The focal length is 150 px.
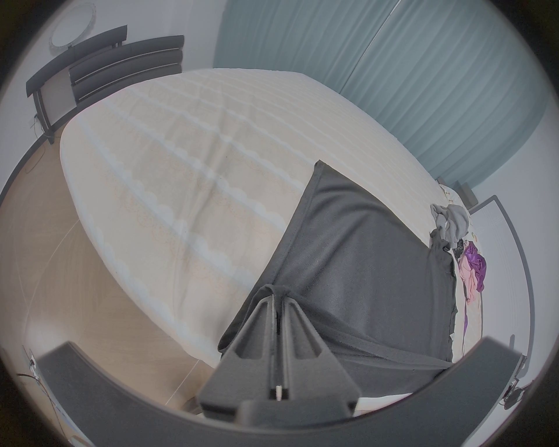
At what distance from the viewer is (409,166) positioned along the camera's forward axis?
1.993 ft

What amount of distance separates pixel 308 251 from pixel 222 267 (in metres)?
0.10

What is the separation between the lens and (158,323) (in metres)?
0.10

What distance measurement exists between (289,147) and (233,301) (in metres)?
0.27

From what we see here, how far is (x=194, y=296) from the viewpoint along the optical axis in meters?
0.12

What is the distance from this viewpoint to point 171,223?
0.467 feet

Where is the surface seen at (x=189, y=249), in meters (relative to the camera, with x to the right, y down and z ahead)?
(-0.089, 0.026, 0.139)

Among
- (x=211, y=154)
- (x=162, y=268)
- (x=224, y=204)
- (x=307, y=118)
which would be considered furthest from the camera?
(x=307, y=118)

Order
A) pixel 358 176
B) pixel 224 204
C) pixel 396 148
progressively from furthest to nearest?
pixel 396 148 → pixel 358 176 → pixel 224 204

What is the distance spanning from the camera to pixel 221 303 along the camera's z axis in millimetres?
128

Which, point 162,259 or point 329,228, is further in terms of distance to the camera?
point 329,228

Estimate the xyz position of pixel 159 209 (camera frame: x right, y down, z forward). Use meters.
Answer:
(-0.134, -0.016, 0.143)

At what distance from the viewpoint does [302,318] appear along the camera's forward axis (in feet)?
0.23

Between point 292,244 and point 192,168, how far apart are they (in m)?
0.17

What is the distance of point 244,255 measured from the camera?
156 millimetres

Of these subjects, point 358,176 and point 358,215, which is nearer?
point 358,215

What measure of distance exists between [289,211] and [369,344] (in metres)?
0.21

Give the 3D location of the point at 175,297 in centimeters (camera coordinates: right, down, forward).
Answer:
(-9.5, 6.8, 11.5)

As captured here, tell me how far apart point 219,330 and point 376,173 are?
46.9 centimetres

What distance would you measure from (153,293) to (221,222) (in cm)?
10.1

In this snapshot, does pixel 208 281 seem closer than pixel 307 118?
Yes

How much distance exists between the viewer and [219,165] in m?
0.20

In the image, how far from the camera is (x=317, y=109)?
442mm
